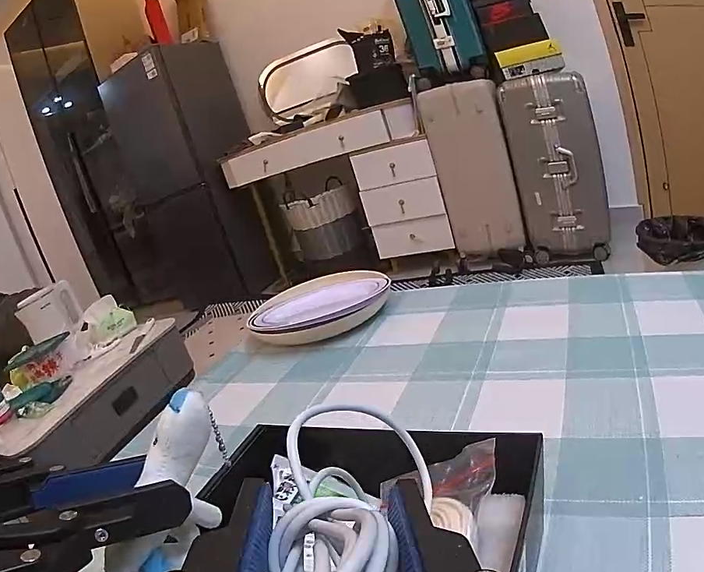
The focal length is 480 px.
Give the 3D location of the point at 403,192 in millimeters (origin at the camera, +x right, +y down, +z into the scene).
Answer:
(214, -393, 1961)

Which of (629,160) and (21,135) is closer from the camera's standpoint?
(629,160)

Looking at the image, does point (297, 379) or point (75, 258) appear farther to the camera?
point (75, 258)

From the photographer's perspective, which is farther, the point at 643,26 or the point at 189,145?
the point at 189,145

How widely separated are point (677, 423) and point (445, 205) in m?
1.695

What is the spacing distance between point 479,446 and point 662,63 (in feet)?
7.495

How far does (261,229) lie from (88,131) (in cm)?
131.2

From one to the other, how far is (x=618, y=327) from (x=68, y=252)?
342.8 cm

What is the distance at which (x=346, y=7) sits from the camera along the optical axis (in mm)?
2109

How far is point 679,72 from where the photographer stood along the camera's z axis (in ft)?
5.410

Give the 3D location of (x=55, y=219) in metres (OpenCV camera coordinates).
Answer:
(-2.054, -0.561, 2.893)

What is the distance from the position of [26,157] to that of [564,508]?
11.915ft

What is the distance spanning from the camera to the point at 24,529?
0.113 m

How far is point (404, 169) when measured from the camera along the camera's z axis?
1923mm

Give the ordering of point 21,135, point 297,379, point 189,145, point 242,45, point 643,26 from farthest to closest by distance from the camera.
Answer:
1. point 21,135
2. point 242,45
3. point 189,145
4. point 643,26
5. point 297,379

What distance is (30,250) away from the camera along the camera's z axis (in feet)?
10.151

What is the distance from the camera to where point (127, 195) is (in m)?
2.593

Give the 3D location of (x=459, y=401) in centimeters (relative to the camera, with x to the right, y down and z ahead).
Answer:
(9.0, 9.4, 38.5)

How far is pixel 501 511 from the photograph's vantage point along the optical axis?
19.5 cm

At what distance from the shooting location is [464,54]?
167.0 cm

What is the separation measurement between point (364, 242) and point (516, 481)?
205.5 centimetres

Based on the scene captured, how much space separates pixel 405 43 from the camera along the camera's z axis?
6.086 feet

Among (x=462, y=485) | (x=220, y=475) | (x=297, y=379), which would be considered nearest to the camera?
(x=462, y=485)
